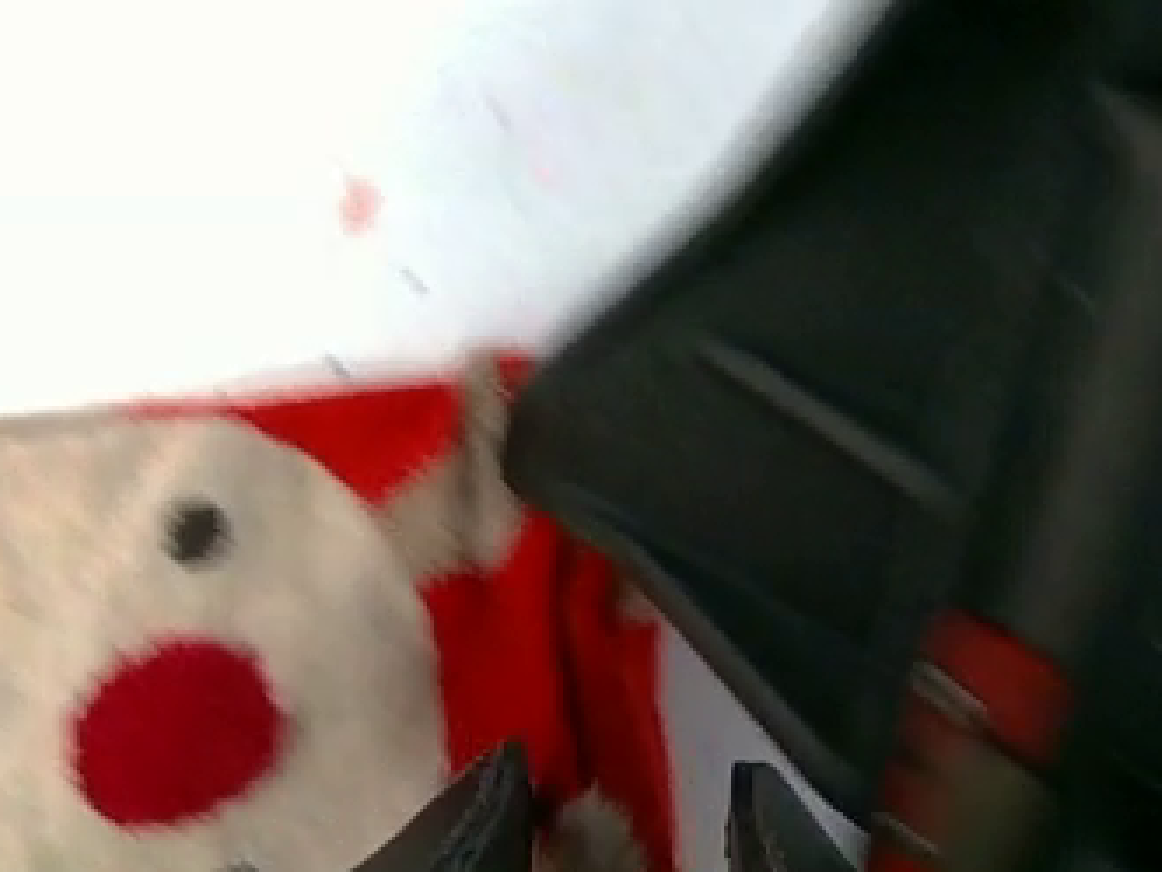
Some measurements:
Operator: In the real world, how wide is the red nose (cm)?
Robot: Roughly 2.4 centimeters
